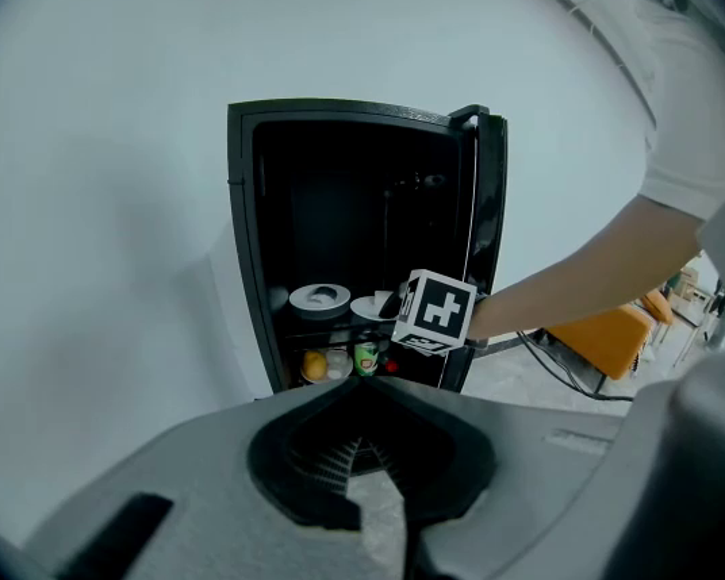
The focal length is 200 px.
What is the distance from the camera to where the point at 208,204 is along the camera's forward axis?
500mm

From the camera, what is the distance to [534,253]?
0.933m

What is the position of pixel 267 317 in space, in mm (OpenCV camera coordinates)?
(-151, 44, 304)

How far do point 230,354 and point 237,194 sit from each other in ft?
2.209

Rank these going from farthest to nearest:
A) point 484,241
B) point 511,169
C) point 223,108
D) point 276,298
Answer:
point 511,169, point 223,108, point 276,298, point 484,241

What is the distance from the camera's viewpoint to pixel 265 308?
29.8cm

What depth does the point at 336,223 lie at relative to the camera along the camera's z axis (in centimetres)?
57.1

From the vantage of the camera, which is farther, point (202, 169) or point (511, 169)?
point (511, 169)

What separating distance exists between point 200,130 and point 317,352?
747mm

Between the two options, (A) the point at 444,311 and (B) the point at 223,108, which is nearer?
(A) the point at 444,311

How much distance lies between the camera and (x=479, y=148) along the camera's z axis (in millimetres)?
248

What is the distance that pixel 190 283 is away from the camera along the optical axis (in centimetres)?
47.0

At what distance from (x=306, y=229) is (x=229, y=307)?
39.5cm

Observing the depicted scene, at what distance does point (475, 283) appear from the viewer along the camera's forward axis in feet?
1.083

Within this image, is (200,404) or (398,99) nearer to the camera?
(200,404)

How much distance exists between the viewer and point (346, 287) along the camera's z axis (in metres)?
0.617

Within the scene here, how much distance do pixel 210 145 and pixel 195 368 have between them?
66.1cm

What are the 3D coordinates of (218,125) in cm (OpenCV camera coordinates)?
(-42.8, -49.4, 42.2)

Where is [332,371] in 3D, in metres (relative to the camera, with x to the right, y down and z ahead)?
(-0.078, 0.212, 0.508)

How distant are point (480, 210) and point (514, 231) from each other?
80.2 cm

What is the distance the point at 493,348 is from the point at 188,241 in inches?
61.85

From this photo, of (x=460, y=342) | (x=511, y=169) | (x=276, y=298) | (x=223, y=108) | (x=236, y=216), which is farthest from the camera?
(x=511, y=169)

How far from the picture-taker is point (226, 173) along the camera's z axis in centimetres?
48.7
